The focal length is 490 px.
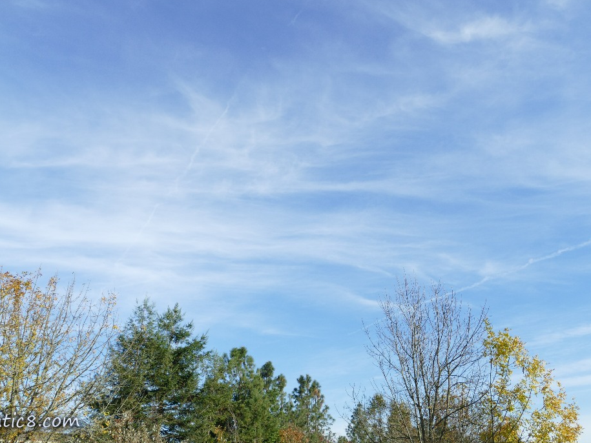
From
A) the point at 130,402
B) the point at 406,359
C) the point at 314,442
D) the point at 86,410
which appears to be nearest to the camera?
the point at 406,359

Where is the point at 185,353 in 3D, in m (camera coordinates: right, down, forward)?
(-7.51, 9.05, 34.04)

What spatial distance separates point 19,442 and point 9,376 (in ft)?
6.56

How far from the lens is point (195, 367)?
113 feet

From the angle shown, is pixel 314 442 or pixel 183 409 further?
pixel 314 442

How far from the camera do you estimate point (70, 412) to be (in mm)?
17508

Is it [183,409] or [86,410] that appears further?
[183,409]

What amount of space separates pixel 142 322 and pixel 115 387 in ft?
22.1

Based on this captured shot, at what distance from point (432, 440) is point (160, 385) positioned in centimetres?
2205

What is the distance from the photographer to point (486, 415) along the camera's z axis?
1933cm

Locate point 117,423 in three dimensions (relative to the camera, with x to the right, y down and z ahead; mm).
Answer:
(-7254, 8260, 20496)

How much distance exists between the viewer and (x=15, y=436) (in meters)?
15.4

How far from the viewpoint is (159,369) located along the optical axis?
32245 mm

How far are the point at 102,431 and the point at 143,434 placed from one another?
2.46 meters

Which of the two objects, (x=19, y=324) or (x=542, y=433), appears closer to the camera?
(x=19, y=324)

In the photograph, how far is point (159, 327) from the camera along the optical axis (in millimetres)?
33800

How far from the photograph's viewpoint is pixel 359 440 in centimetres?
3747

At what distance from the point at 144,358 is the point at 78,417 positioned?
1315 centimetres

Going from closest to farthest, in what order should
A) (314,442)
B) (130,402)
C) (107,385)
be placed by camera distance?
1. (107,385)
2. (130,402)
3. (314,442)

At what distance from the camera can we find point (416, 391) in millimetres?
15297

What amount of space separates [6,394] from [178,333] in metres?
18.7

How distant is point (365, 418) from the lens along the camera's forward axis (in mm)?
17986

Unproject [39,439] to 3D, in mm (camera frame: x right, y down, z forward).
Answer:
(-8488, 7268, 16826)
